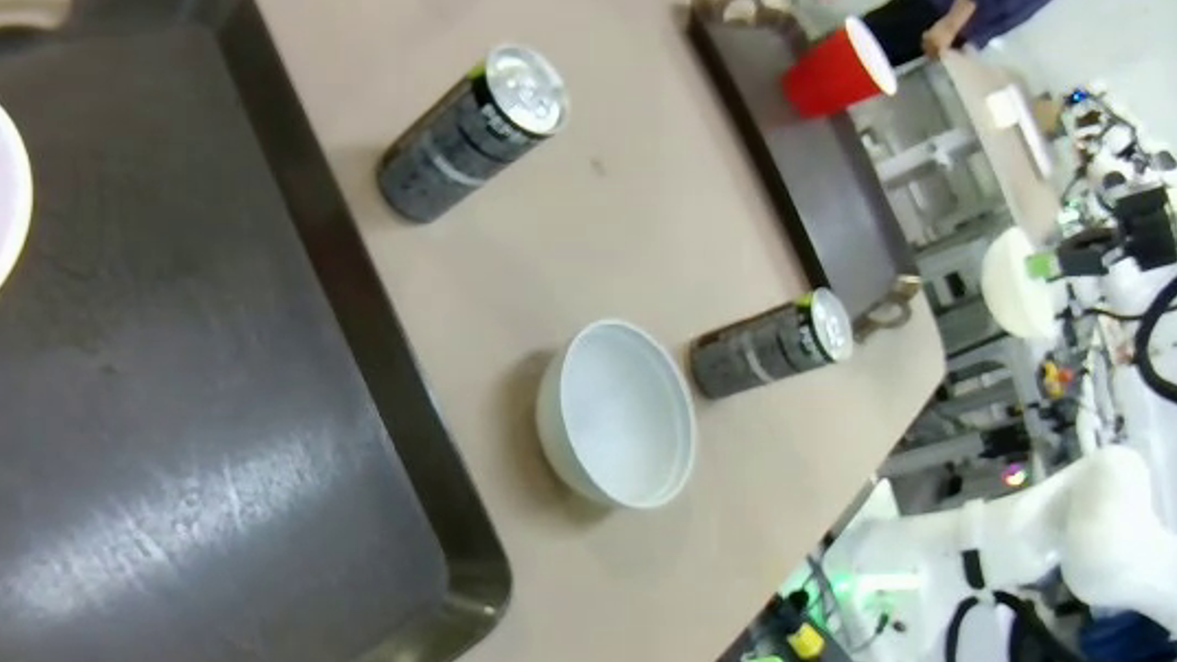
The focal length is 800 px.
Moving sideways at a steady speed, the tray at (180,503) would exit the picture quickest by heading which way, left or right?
left
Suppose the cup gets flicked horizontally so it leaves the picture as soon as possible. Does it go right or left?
right
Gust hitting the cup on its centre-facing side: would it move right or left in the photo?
right
